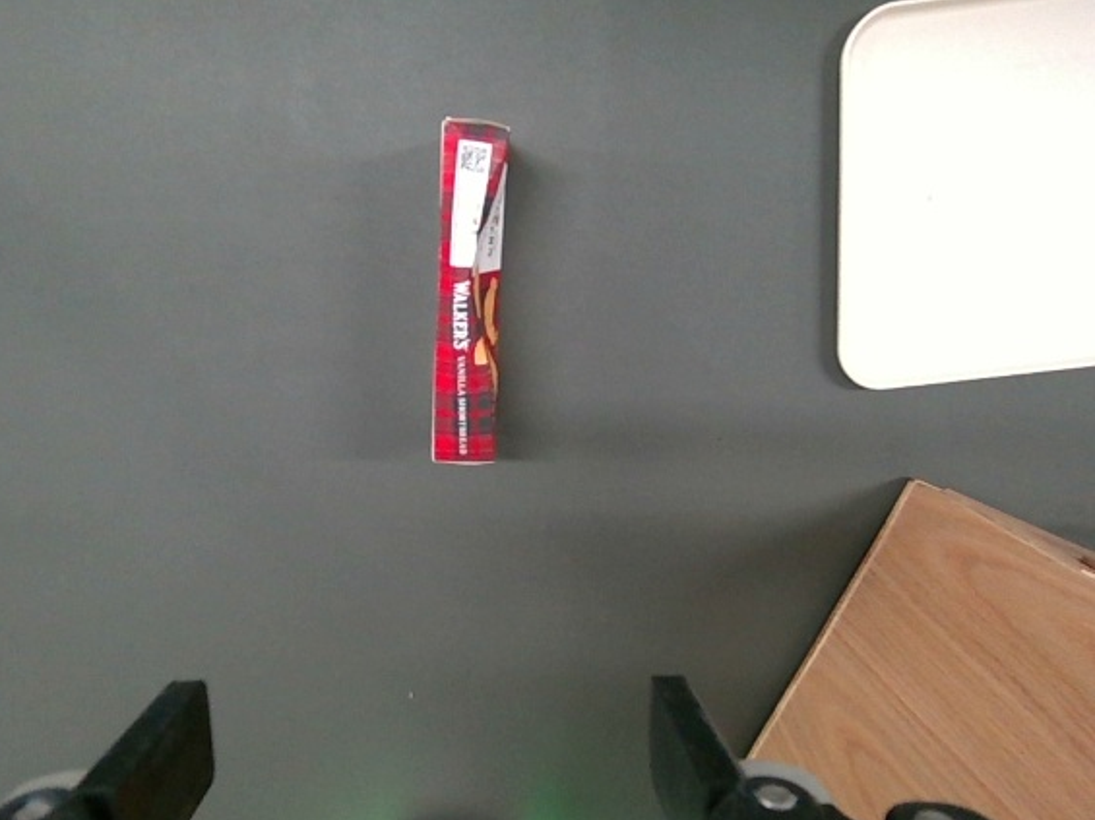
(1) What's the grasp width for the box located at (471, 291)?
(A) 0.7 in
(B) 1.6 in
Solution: (B)
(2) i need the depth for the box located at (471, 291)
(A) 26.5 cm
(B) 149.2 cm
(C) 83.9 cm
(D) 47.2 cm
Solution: (D)
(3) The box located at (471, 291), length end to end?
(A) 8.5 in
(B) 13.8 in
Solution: (A)
